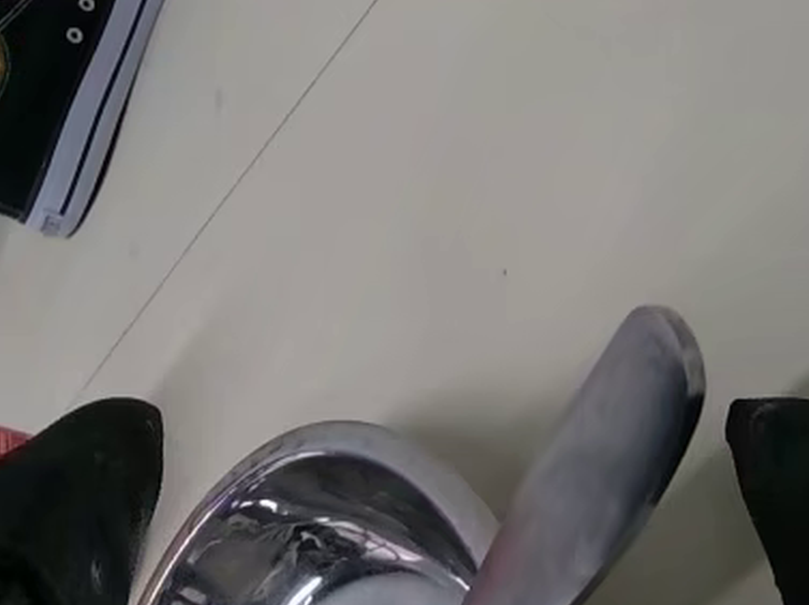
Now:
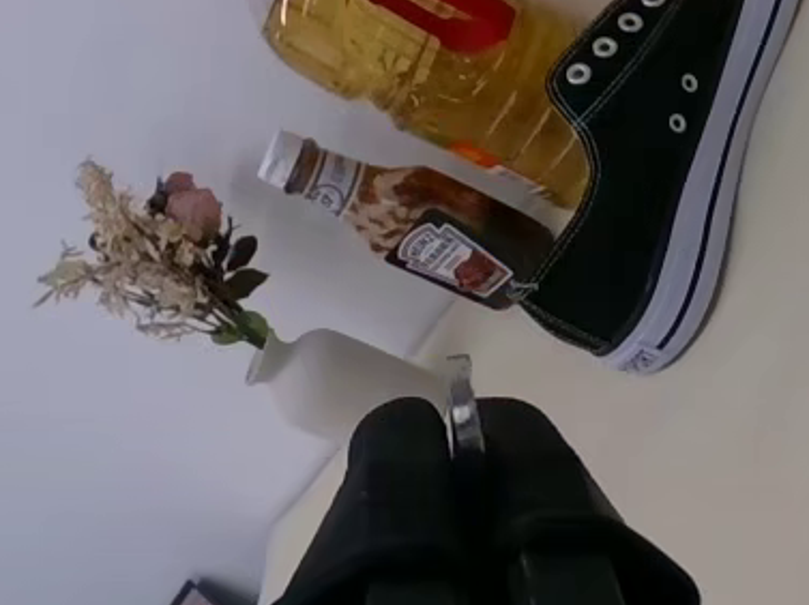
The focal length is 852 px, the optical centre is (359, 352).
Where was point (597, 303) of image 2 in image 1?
[6, 178]
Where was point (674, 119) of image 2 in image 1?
[72, 31]
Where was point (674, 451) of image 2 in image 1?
[66, 294]
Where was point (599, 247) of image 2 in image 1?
[6, 133]
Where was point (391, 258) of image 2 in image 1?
out of view
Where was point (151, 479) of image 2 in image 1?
out of view
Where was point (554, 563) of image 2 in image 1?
on the gripper
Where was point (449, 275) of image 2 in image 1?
out of view
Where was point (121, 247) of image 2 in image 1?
out of view
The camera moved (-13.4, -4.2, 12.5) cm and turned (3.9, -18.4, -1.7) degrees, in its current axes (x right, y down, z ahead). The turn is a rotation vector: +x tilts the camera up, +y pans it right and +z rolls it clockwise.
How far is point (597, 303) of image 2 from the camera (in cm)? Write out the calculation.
Same point in image 1: (6, 178)
Lens distortion: small
With the camera's turn undone = (6, 178) rotated by (-3.9, 18.4, 1.7) degrees = (304, 243)
Shift in x = 304 − 597 = -293 px
Pixels from centre = 304 − 359 = -55 px
Depth = (focal length × move right − pixels from centre × move ahead) / shift = (852 × (-13.4) − (-55) × 12.5) / (-293) = (-11416.8 − (-687.5)) / (-293) = -10729.3 / (-293) = 36.6 cm
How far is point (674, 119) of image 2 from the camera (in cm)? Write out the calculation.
Same point in image 1: (72, 31)
Lens distortion: small
With the camera's turn undone = (72, 31) rotated by (-3.9, 18.4, 1.7) degrees = (367, 106)
Shift in x = 367 − 674 = -307 px
Pixels from centre = 367 − 359 = 8 px
Depth = (focal length × move right − pixels from centre × move ahead) / shift = (852 × (-13.4) − 8 × 12.5) / (-307) = (-11416.8 − 100) / (-307) = -11516.8 / (-307) = 37.5 cm
